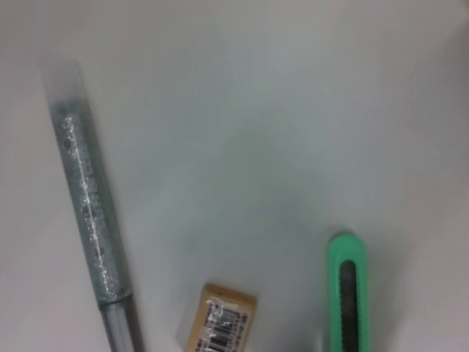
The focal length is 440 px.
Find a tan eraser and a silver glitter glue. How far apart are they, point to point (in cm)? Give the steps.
Tan eraser: pixel (223, 323), depth: about 17.1 cm
Silver glitter glue: pixel (87, 205), depth: about 17.4 cm
Difference across the image: about 7.0 cm
Depth difference = 17.4 - 17.1 = 0.3 cm
Distance = sqrt(difference across the image^2 + depth difference^2) = sqrt(7.0^2 + 0.3^2) = 7.0 cm
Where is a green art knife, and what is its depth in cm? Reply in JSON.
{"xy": [346, 293], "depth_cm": 16.8}
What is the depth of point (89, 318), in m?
0.184
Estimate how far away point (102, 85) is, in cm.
18.2
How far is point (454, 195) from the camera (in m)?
0.177
